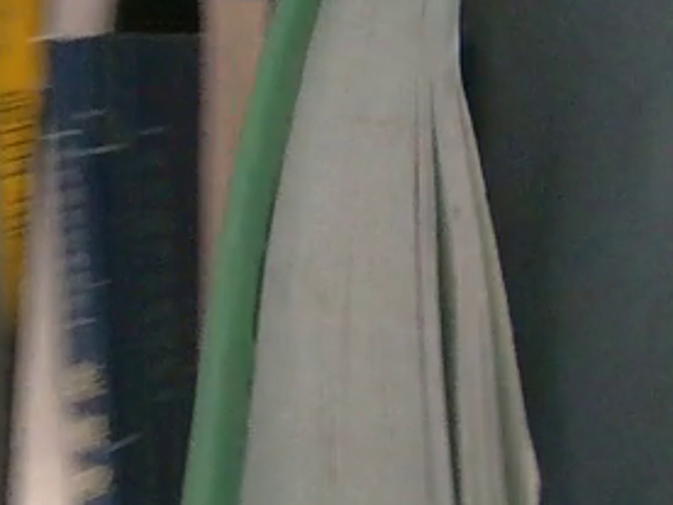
<question>Distance between the point at (301,242) and the green-covered notebook at pixel (369,318) please</question>
<answer>0.9 centimetres</answer>
<question>what's the real distance the point at (330,350) to the point at (84,76)</question>
<answer>10.1 centimetres</answer>
<question>what is distance between the point at (384,386) and the point at (362,281)</question>
<answer>0.9 centimetres</answer>
<question>The point at (84,76) or the green-covered notebook at pixel (369,318): which one is nearer the camera?</question>
<answer>The green-covered notebook at pixel (369,318)</answer>
<question>At what distance from the camera does the point at (384,386) appear?</question>
<answer>6.6 centimetres</answer>
